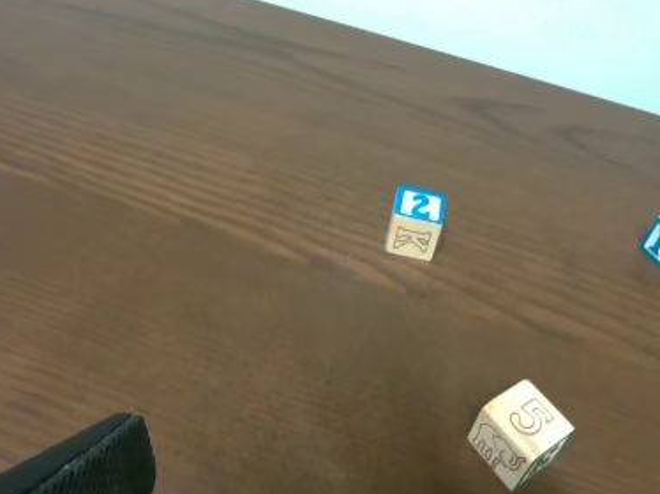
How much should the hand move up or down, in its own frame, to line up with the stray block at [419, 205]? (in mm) down by 55
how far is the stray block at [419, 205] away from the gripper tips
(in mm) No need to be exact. 246
